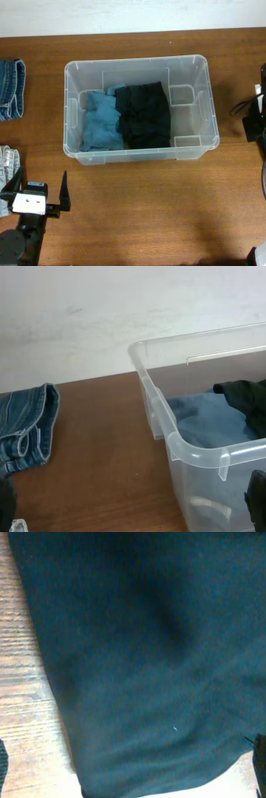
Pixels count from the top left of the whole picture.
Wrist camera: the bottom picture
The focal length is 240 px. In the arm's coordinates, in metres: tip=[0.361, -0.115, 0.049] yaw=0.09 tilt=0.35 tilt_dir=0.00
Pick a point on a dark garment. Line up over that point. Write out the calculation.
Dark garment: pixel (173, 642)
Spot straight below the gripper: (89, 687)
Gap right in the image ≈ 0.054 m
Gap up in the image ≈ 0.021 m
Image right, in the arm's axes = (cos(yaw), sin(yaw)) = (cos(0.09), sin(0.09)) = (0.996, 0.090)
Image up, in the arm's axes = (-sin(yaw), cos(yaw)) = (-0.090, 0.996)
Move = gap right × image right + gap up × image up = 0.054 × (0.996, 0.090) + 0.021 × (-0.090, 0.996) = (0.052, 0.026) m
New position = tip + move = (0.361, -0.115) + (0.052, 0.026) = (0.413, -0.089) m
Length of the move = √(0.052² + 0.026²) = 0.058 m
Lined up already (within 0.02 m)? 0.058 ≥ 0.02, so no
